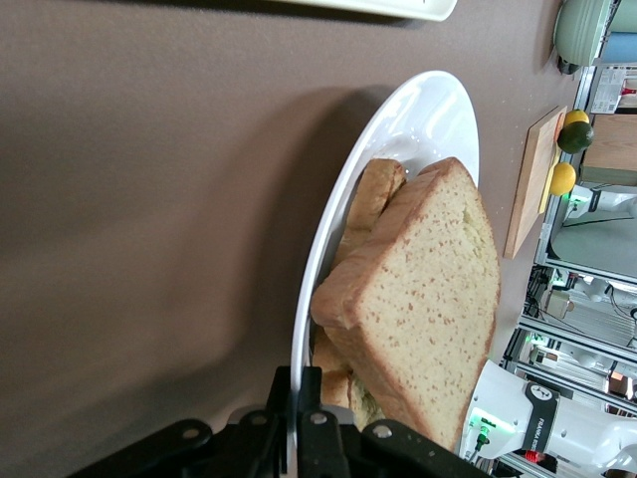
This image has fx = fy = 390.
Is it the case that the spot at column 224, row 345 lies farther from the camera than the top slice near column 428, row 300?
No.

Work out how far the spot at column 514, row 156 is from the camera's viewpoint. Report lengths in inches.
21.9

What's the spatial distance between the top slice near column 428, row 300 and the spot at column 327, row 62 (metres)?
0.112

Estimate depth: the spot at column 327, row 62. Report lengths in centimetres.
16.0

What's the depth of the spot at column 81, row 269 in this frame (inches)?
3.9

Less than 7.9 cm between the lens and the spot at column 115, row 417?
No.

